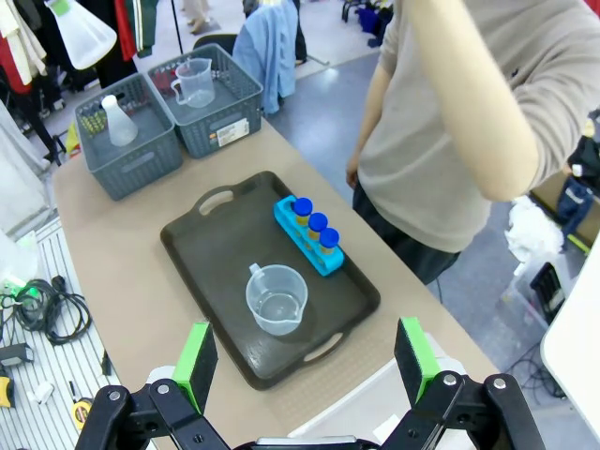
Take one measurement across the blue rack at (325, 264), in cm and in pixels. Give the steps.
Actual size ≈ 17.3 cm
Edges: (280, 200), (336, 269)
Size in pixels = sqrt((336 - 280)^2 + (269 - 200)^2) = 89 px
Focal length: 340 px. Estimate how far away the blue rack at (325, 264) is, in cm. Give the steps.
Depth = focal length * actual size / size in pixels = 340 * 17.3 / 89 = 66.1 cm
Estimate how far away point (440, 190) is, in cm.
61.3
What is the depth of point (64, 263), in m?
0.798
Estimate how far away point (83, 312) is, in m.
0.730
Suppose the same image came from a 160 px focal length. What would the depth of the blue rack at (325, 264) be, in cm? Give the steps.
Depth = focal length * actual size / size in pixels = 160 * 17.3 / 89 = 31.1 cm
